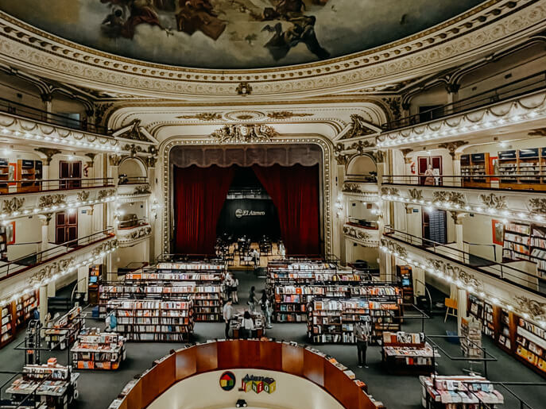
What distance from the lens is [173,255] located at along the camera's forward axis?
1604cm

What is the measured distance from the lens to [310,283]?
434 inches

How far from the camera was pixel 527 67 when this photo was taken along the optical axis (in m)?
8.89

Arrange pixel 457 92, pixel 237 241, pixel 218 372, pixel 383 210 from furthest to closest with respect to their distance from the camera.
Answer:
pixel 237 241
pixel 383 210
pixel 457 92
pixel 218 372

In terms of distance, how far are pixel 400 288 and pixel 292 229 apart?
21.8 ft

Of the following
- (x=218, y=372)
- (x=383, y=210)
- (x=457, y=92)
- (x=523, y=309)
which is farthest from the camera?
(x=383, y=210)

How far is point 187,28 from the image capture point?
30.6ft

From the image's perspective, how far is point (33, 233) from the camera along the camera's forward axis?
11226 mm

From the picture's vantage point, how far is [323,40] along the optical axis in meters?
9.97

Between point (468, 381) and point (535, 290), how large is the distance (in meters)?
2.18

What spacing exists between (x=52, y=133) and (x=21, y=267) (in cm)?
380

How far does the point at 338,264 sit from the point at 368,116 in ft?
22.2

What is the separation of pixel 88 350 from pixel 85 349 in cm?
8

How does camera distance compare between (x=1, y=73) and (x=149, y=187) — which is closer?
(x=1, y=73)

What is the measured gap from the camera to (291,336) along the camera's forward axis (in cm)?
978

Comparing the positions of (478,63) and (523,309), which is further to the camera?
(478,63)

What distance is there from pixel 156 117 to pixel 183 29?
464 centimetres

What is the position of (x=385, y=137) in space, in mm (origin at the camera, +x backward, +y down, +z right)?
(-11750, -2300, 3741)

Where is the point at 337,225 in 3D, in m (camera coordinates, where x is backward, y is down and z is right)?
(-16.36, 0.96, 2.95)

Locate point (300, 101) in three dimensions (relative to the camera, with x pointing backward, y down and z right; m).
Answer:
(-12.11, -3.78, 0.93)

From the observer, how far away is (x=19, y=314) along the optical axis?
30.4 ft

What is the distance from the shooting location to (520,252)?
10156mm

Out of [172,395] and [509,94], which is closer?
[172,395]
